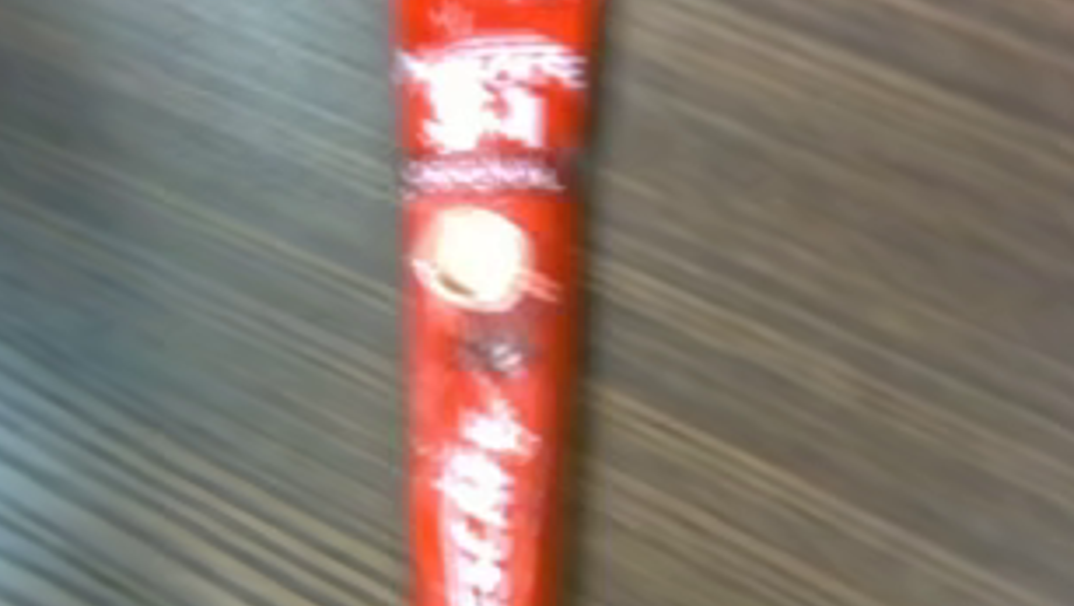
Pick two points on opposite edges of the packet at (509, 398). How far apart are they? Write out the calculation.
True size ≈ 2.8 cm
Edge pixels: (407, 397), (571, 399)
Apparent size = √((571 - 407)² + (399 - 397)²) = 164 px
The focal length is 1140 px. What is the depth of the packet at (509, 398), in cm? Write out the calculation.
Depth = focal length × true size / apparent size = 1140 × 2.8 / 164 = 19.5 cm
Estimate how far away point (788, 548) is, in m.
0.191
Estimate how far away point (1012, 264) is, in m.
0.174
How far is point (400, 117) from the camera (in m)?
0.202
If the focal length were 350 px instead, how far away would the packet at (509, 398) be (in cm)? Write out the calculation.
Depth = focal length × true size / apparent size = 350 × 2.8 / 164 = 6.0 cm
